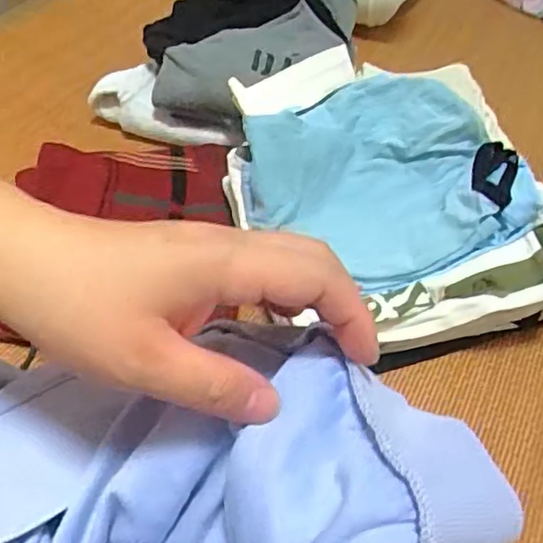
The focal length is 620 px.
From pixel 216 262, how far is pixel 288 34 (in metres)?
0.63

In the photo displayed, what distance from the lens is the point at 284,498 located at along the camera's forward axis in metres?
0.21

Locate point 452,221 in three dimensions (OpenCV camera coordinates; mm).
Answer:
(170, -47, 580)

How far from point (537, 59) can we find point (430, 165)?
594 mm

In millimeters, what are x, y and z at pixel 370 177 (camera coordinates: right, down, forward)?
(103, -98, 640)

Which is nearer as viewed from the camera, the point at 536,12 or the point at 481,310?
the point at 481,310

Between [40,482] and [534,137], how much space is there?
1.04 m

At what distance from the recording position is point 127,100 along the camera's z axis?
29.40 inches

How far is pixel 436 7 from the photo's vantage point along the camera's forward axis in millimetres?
1092

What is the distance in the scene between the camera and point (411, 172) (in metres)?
0.63

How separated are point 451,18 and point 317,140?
25.03 inches

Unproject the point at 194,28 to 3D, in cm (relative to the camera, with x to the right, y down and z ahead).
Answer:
(-9.4, -29.7, 75.1)

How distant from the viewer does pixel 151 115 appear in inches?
29.46

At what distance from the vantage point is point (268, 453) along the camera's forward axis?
0.22m

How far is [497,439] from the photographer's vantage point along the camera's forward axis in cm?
54.6

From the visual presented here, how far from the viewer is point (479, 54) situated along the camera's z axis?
1.08 meters

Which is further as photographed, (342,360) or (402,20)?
(402,20)

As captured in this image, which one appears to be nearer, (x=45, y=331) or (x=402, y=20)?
(x=45, y=331)

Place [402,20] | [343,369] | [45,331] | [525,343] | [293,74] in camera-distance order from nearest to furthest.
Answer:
[45,331] → [343,369] → [525,343] → [293,74] → [402,20]

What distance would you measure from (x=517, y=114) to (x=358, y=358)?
3.220 feet

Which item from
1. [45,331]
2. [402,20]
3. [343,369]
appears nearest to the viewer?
[45,331]

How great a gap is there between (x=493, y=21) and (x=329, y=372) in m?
1.06

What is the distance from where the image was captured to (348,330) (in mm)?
227
